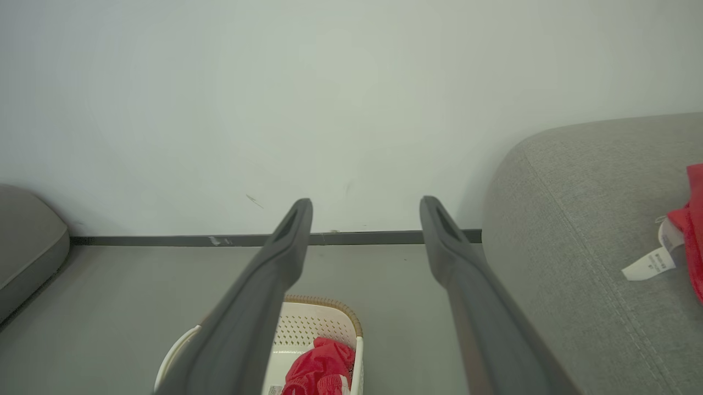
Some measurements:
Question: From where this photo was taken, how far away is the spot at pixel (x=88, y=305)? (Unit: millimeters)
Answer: Approx. 742mm.

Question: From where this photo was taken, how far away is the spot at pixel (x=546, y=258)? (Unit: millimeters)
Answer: Approx. 284mm.

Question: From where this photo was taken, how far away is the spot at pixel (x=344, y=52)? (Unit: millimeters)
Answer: Approx. 447mm.

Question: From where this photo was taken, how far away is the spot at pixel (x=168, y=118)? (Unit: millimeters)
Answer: Approx. 586mm.

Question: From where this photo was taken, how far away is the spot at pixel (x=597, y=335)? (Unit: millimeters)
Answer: Approx. 208mm.

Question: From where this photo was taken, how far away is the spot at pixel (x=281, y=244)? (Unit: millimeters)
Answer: Approx. 84mm.

